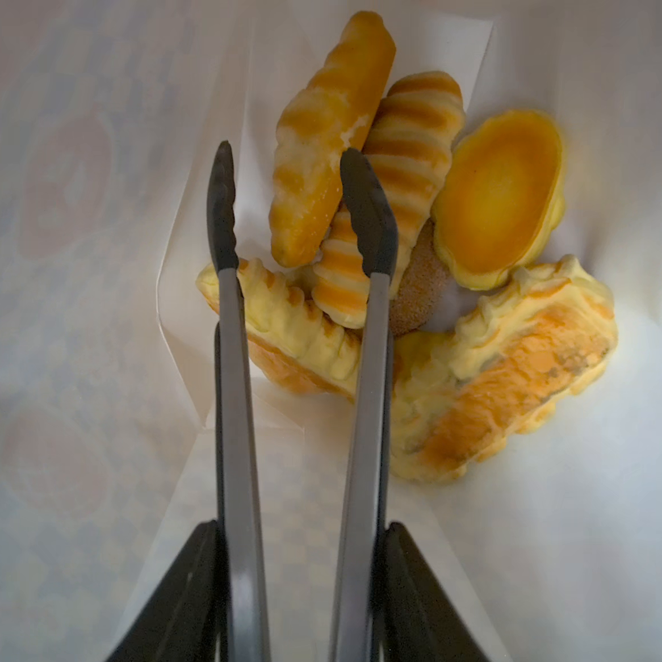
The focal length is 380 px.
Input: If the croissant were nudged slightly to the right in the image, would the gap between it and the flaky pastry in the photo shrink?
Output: yes
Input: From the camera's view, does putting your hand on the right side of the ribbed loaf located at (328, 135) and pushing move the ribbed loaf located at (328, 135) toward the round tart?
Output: no
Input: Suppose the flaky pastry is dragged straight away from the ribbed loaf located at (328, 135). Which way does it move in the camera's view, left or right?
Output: right
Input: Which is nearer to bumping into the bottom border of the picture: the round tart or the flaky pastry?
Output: the flaky pastry
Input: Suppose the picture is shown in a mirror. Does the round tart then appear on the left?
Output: yes
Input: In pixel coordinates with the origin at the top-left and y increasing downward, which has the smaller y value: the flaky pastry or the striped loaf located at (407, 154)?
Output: the striped loaf
